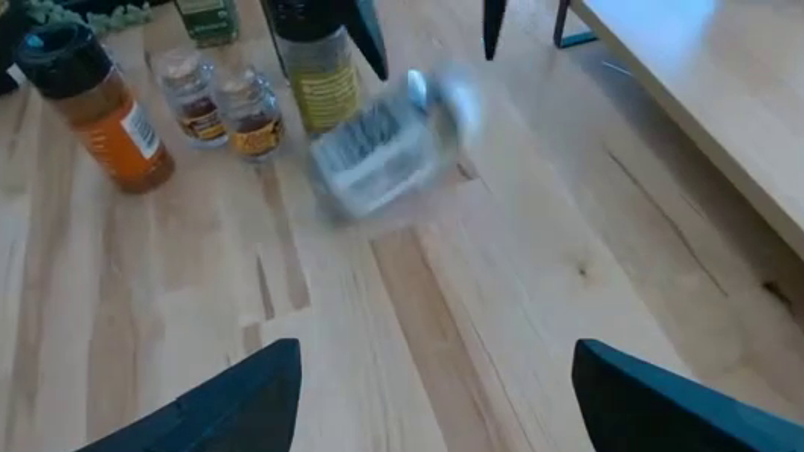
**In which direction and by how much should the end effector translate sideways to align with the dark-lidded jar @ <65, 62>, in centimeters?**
left by 19.2 centimeters

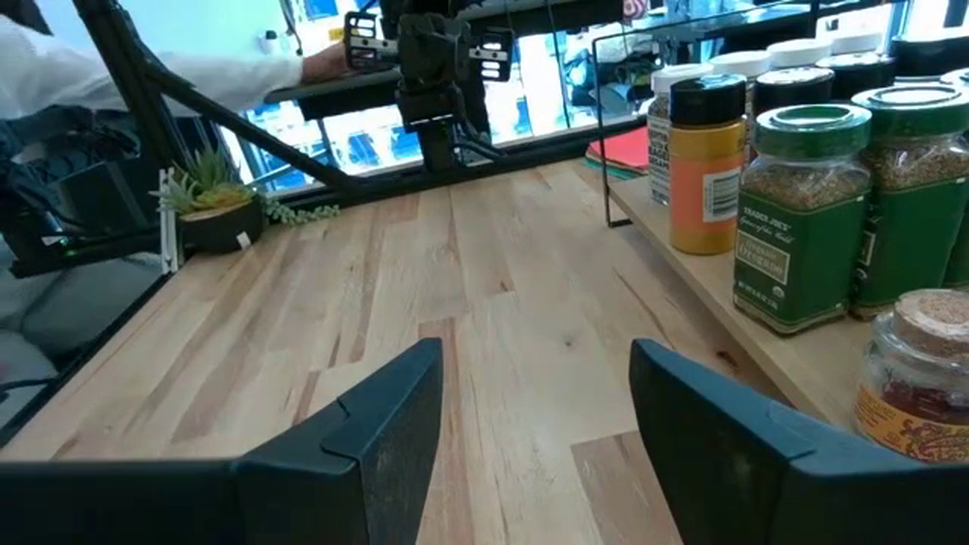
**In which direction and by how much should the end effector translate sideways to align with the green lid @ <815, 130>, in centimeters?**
right by 12.3 centimeters

